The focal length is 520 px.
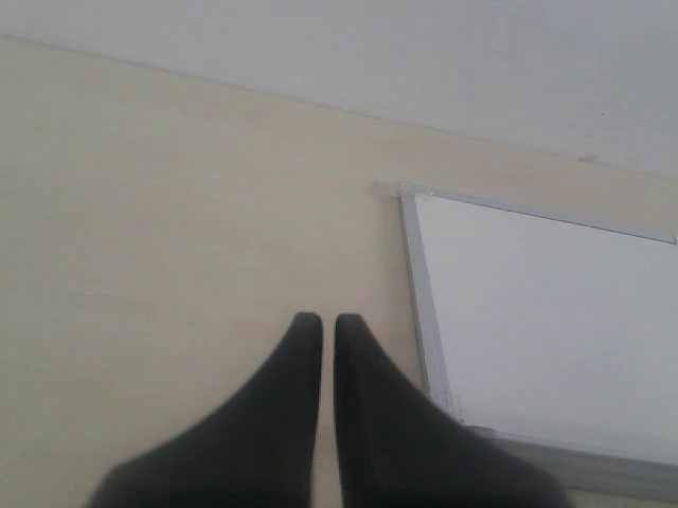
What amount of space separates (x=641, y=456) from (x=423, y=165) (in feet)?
1.10

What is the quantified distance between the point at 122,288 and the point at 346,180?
242mm

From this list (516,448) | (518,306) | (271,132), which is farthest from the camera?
(271,132)

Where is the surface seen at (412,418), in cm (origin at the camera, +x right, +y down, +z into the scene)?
(1.1, 2.7, 7.5)

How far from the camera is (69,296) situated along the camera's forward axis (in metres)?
0.33

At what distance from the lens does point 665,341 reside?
1.376ft

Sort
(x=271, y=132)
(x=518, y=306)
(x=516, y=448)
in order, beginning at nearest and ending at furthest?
(x=516, y=448) → (x=518, y=306) → (x=271, y=132)

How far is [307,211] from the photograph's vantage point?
461 millimetres

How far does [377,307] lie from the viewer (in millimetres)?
383

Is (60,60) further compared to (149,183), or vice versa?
(60,60)

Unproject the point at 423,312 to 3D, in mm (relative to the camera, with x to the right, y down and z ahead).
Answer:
(64, 61, 388)

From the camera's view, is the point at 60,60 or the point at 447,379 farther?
the point at 60,60

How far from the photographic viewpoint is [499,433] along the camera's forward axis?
319mm

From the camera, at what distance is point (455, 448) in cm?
6.6

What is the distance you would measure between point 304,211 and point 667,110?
1.514 feet

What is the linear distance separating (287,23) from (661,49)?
1.342 feet

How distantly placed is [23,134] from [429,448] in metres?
0.50

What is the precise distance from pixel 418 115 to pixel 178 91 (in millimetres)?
284

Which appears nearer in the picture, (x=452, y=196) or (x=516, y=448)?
(x=516, y=448)

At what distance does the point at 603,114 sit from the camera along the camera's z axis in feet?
2.05

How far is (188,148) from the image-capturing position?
19.69 inches

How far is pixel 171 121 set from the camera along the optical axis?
53.5cm

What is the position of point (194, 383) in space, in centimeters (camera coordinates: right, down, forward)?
(-8.3, 8.9, 30.4)
